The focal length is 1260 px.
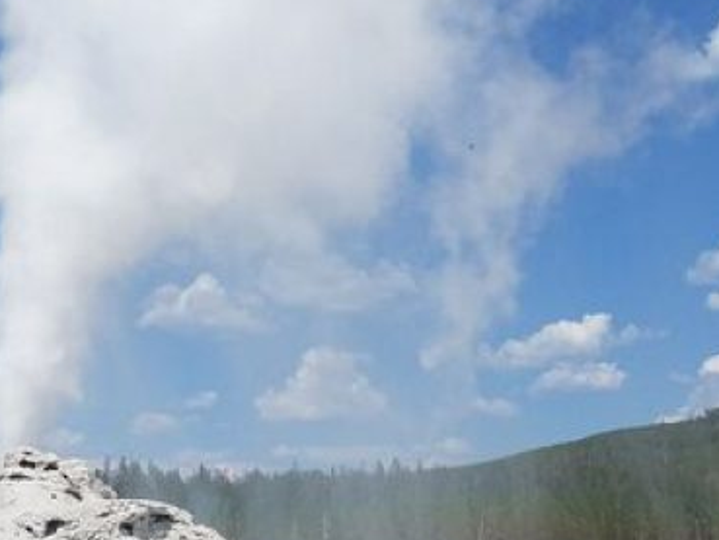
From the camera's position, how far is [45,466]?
3961cm

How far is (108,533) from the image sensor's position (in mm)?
35623

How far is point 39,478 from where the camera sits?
38402mm

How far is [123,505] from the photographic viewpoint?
37279 mm
